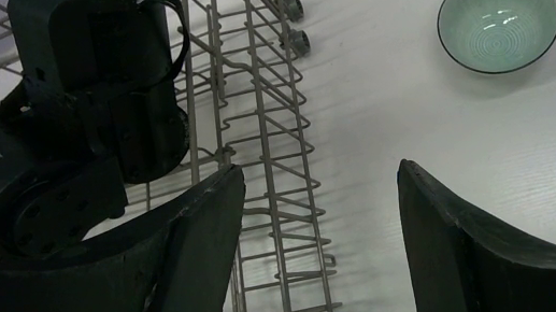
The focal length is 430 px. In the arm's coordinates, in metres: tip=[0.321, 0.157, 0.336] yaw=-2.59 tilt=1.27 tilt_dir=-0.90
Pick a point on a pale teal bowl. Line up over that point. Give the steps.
Pale teal bowl: at (498, 21)
Going straight down, the gripper lands at: (442, 244)
Offset right in the image ≈ 0.083 m
Offset up in the image ≈ 0.219 m
Image right, in the arm's axes = (cos(yaw), sin(yaw)) = (cos(-2.59), sin(-2.59)) = (-0.852, -0.524)
Image up, in the arm's axes = (-sin(yaw), cos(yaw)) = (0.524, -0.852)
Move = offset right * image right + offset up * image up = 0.083 * (-0.852, -0.524) + 0.219 * (0.524, -0.852) = (0.044, -0.230) m
Target = tip + move = (0.321, 0.157) + (0.044, -0.230) = (0.365, -0.073) m
Distance to move = sqrt(0.044^2 + (-0.230)^2) = 0.234 m
Already lined up (within 0.02 m)? 0.234 >= 0.02, so no
